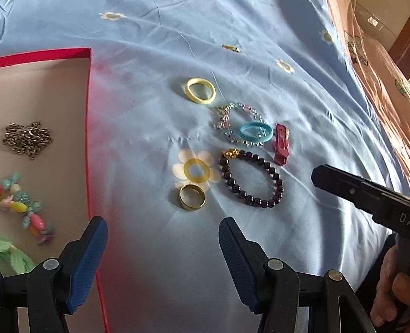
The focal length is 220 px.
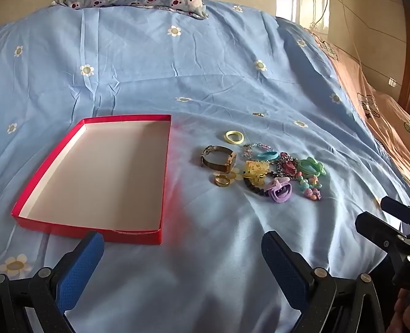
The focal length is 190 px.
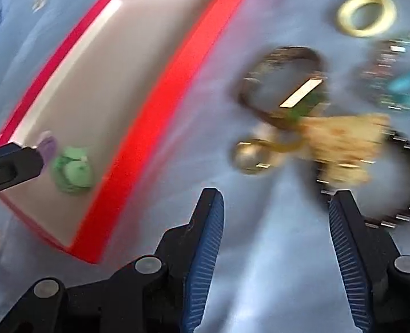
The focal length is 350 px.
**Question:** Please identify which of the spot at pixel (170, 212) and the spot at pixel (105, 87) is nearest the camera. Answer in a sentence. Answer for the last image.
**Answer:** When the spot at pixel (170, 212) and the spot at pixel (105, 87) are compared by distance to the camera, the closer is the spot at pixel (170, 212).

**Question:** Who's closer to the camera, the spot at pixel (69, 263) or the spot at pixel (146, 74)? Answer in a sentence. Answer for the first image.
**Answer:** Of the two, the spot at pixel (69, 263) and the spot at pixel (146, 74), the one nearest the camera is the spot at pixel (69, 263).

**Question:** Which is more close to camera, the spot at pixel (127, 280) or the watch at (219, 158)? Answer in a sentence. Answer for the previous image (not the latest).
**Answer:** Of the spot at pixel (127, 280) and the watch at (219, 158), the shallower in depth is the spot at pixel (127, 280).

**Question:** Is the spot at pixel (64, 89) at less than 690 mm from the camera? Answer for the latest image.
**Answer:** Yep

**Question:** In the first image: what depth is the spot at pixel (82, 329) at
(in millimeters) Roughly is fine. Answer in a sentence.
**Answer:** The spot at pixel (82, 329) lies at roughly 99 mm from the camera.

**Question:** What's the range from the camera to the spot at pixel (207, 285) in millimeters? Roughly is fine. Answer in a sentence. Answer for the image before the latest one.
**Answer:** The distance from the camera to the spot at pixel (207, 285) is 145 mm.

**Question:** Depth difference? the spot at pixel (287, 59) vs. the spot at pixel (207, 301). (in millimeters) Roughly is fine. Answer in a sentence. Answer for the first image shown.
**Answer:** From the viewpoint, the spot at pixel (287, 59) is farther than the spot at pixel (207, 301) by approximately 302 mm.

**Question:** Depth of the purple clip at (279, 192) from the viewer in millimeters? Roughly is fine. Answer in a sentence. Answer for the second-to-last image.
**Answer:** The depth at the purple clip at (279, 192) is 255 mm.

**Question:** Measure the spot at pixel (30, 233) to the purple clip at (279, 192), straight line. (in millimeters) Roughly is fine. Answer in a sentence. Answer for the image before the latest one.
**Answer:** A string stretched from the spot at pixel (30, 233) to the purple clip at (279, 192) would measure 353 mm.

